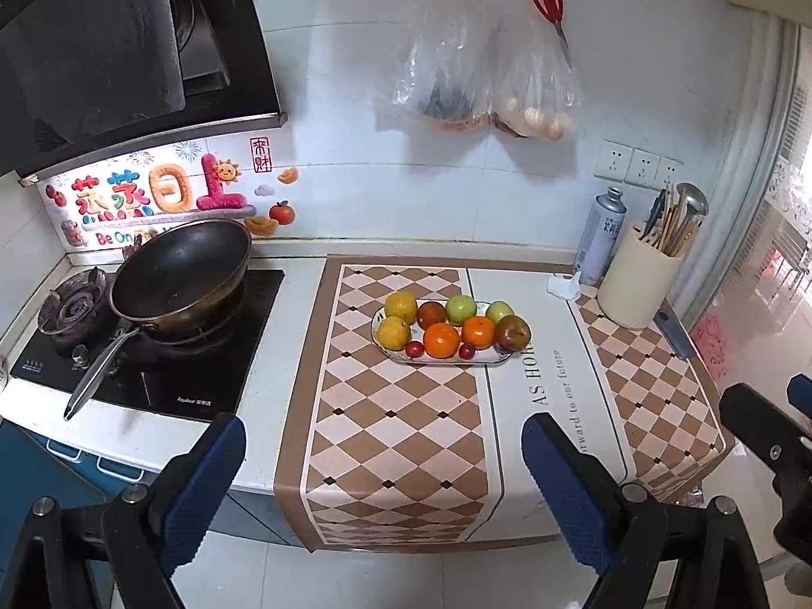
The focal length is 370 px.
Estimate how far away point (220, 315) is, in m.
0.641
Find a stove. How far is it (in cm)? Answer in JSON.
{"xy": [193, 379], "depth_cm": 61.4}
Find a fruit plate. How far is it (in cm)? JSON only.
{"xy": [484, 357], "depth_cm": 64.7}
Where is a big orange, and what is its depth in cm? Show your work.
Position in the image: (440, 340)
Opposite edges: (423, 340), (459, 340)
Size in pixels = 459 − 423 = 36 px
Real size ≈ 6.4 cm
Distance from the camera = focal length × real size ÷ size in pixels = 370 × 6.4 ÷ 36 = 65.8 cm
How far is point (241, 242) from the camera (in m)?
0.686
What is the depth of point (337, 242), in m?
0.870
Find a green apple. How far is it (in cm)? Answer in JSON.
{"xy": [460, 306], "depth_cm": 67.9}
